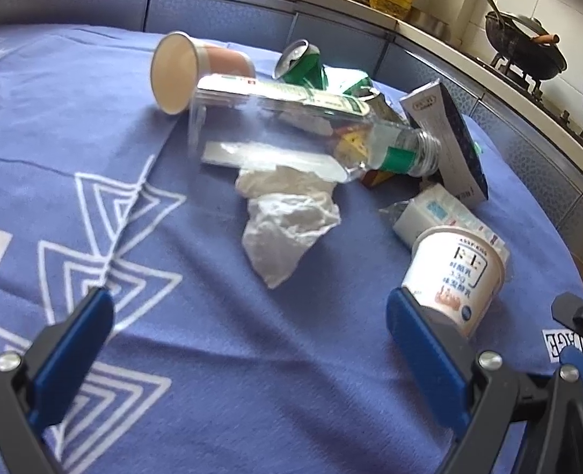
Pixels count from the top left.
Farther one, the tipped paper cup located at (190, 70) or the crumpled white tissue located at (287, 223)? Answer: tipped paper cup
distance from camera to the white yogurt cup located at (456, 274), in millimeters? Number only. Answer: 168
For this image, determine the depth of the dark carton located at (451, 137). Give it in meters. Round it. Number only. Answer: 0.27
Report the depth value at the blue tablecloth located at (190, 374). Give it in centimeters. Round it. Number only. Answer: 15
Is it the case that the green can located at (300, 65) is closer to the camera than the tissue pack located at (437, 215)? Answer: no
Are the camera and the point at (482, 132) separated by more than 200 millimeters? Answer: yes
